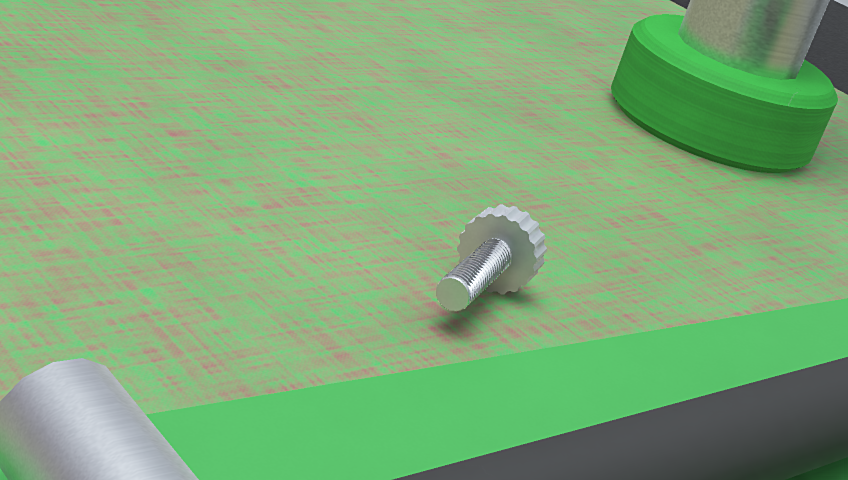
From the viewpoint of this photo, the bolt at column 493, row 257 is 36.8 centimetres away.
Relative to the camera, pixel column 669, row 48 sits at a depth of 53.8 centimetres.
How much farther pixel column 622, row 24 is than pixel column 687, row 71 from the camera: 16.2 centimetres.
